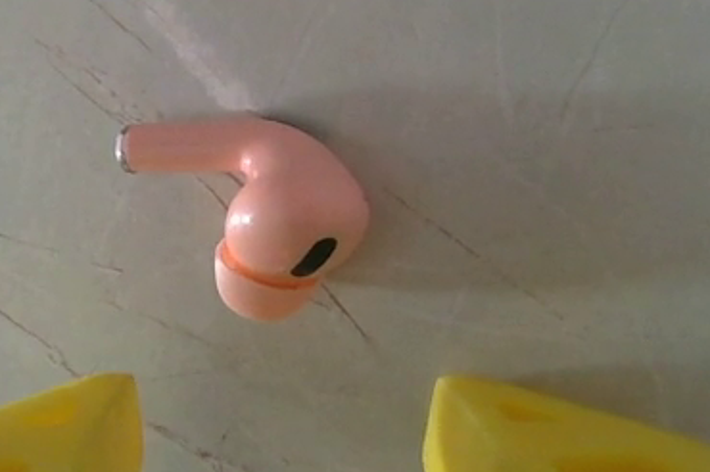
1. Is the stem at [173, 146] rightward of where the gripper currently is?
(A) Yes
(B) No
(B)
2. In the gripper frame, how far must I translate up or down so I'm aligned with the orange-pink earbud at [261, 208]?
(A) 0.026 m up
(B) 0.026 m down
(A)
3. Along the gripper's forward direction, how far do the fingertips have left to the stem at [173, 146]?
0.017 m
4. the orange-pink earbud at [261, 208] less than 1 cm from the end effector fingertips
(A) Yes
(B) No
(B)
